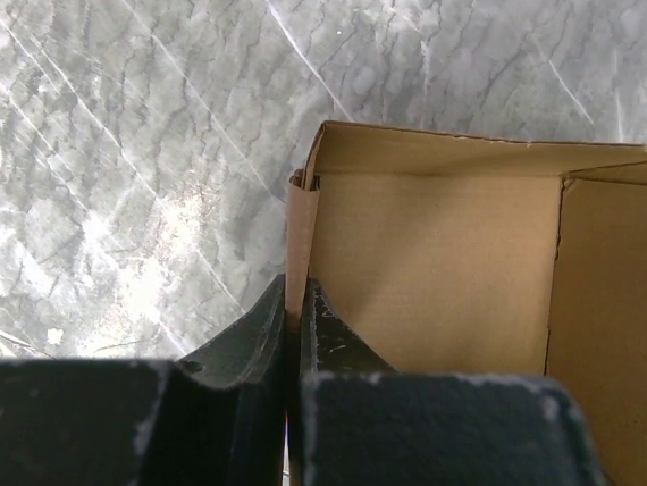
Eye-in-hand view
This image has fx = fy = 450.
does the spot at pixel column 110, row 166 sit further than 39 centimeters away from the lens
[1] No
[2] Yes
1
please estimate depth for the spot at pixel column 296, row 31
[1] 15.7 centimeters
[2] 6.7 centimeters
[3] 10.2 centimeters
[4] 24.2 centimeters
1
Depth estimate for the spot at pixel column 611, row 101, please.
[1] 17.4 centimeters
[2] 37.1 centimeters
1
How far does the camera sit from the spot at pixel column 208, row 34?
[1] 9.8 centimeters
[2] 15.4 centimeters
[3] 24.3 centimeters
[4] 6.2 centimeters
2
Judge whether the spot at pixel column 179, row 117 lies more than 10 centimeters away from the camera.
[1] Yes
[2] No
1
